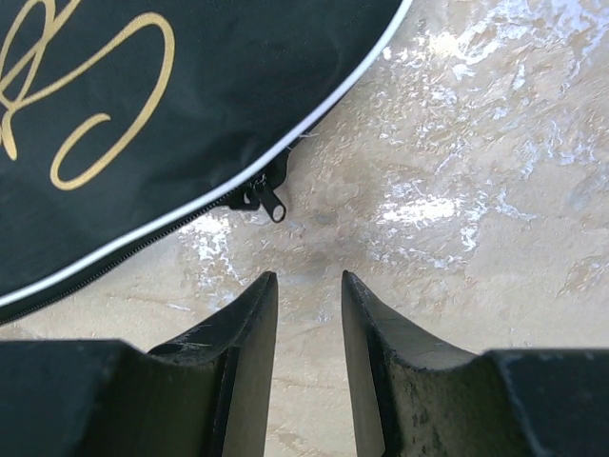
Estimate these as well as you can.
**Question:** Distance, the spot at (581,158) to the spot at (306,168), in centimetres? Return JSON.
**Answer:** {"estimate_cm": 11.7}

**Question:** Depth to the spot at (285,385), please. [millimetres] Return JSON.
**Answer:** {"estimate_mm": 209}

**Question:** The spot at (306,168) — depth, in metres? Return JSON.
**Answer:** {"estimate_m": 0.165}

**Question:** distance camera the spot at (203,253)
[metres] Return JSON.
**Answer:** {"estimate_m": 0.182}

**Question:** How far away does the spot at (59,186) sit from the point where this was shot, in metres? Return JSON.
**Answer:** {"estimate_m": 0.150}

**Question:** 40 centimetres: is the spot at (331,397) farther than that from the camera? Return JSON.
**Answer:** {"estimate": false}

